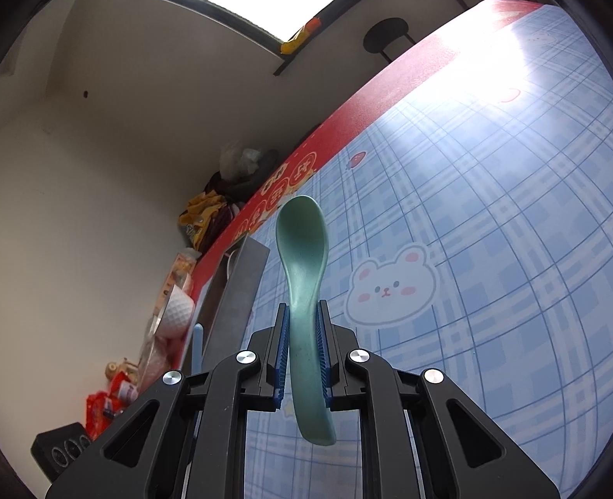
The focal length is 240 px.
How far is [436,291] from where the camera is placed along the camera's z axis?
0.365 ft

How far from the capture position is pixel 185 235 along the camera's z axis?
1.090 metres

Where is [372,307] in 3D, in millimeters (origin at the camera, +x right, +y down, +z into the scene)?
(41, 36, 142)

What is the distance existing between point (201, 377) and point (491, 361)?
4.55 inches

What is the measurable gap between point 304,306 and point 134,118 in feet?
5.342

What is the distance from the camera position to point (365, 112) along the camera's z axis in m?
0.310

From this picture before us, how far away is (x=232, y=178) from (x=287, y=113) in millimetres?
431

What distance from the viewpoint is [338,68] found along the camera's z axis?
88.7cm

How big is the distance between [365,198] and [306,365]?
6.09 inches

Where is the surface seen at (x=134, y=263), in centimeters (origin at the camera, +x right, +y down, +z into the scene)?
(-73.8, 5.7, 83.9)

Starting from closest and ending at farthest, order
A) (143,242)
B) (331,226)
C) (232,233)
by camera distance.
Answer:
(331,226)
(232,233)
(143,242)

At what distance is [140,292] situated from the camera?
31.68 inches

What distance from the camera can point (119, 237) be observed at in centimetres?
82.9

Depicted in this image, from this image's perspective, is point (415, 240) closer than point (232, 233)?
Yes

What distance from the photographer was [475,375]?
7.2cm

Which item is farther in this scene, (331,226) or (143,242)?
(143,242)

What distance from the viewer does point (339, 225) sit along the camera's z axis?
8.58 inches
